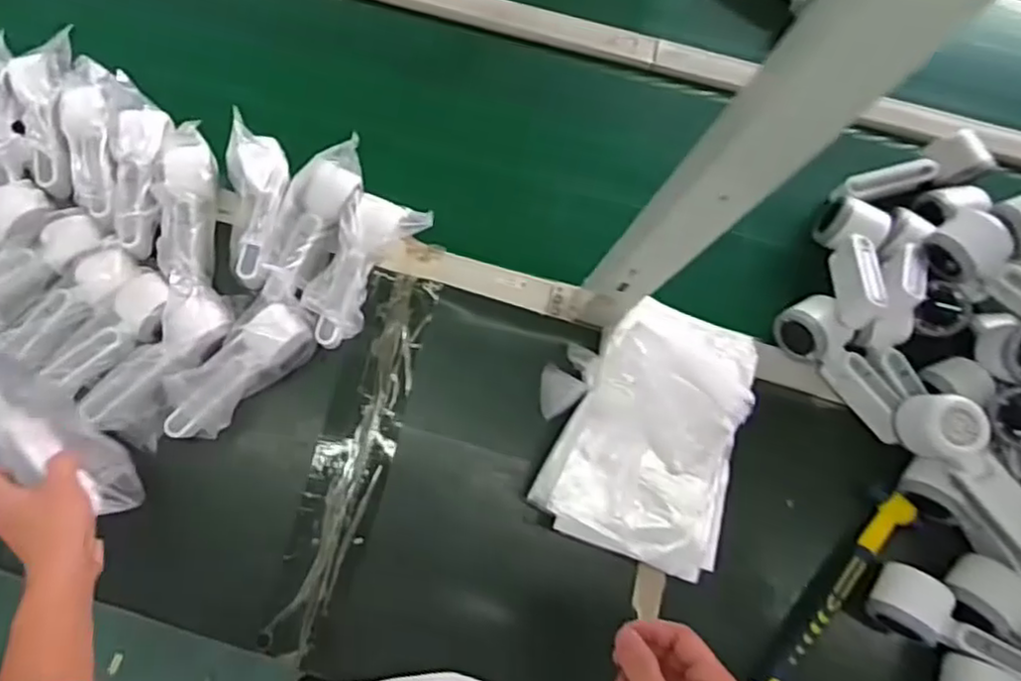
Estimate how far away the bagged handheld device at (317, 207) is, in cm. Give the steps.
Opposite edges: (351, 136), (274, 300)
Real size ≈ 19.3 cm
Size in pixels = sqrt((351 - 274)^2 + (300 - 136)^2) = 181 px
Focal length ≈ 690 px
Distance from the camera = focal length * real size / size in pixels = 690 * 19.3 / 181 = 73.6 cm
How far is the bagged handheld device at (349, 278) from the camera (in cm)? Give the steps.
Opposite edges: (409, 208), (317, 344)
Real size ≈ 17.3 cm
Size in pixels = sqrt((409 - 317)^2 + (344 - 208)^2) = 164 px
Distance from the camera = focal length * real size / size in pixels = 690 * 17.3 / 164 = 72.8 cm
